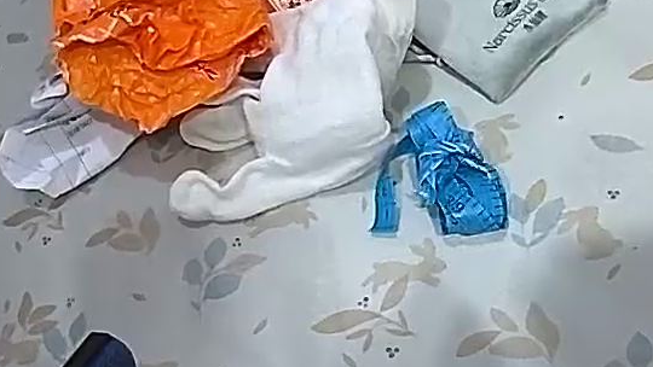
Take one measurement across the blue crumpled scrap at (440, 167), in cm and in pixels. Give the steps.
True size ≈ 5.2 cm
Edges: (440, 233), (442, 101)
Size in pixels = √((442 - 440)² + (233 - 101)²) = 132 px
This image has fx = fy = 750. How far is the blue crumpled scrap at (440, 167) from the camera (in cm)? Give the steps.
Depth = focal length · true size / size in pixels = 750 · 5.2 / 132 = 29.5 cm
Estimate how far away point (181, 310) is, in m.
0.26
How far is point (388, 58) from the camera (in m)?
0.28
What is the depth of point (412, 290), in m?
0.26
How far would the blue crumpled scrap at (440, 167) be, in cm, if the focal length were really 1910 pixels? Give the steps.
Depth = focal length · true size / size in pixels = 1910 · 5.2 / 132 = 75.2 cm
